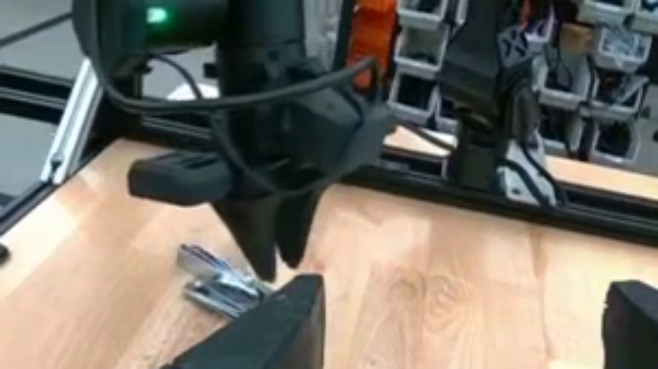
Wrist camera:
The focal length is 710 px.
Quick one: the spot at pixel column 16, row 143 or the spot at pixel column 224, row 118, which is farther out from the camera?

the spot at pixel column 16, row 143

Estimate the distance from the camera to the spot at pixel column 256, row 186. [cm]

41.6 centimetres

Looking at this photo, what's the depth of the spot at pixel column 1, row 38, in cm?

302.8 centimetres

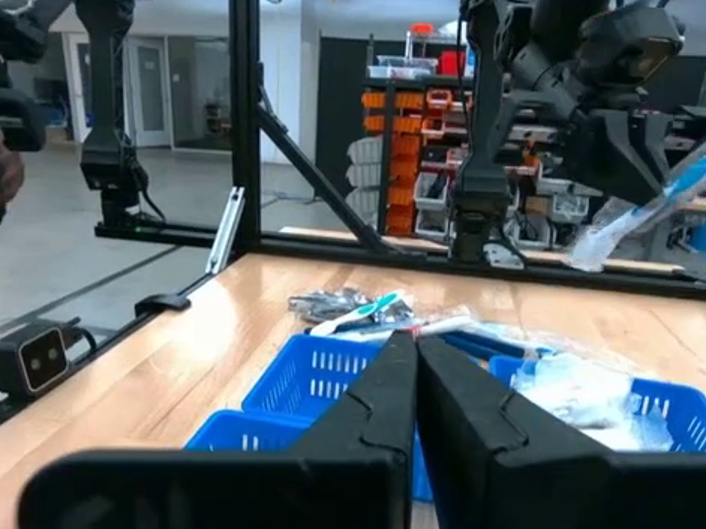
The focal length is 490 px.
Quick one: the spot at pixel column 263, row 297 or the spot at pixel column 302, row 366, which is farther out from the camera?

the spot at pixel column 263, row 297

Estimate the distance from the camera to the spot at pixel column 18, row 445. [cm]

33.7 centimetres

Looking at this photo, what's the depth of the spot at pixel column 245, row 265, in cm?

72.7 centimetres

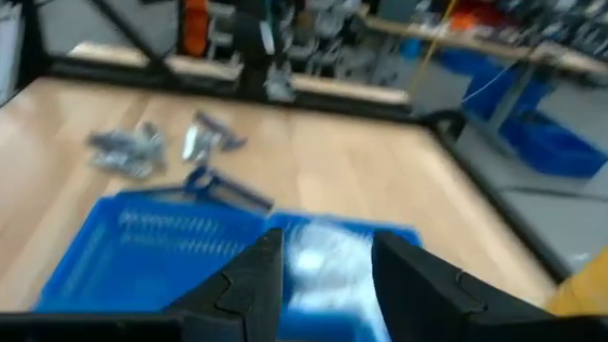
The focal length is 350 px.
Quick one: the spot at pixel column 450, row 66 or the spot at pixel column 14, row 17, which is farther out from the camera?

the spot at pixel column 450, row 66

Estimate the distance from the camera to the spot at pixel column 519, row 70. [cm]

268.8 centimetres

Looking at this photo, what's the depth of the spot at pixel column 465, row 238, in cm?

45.6 centimetres

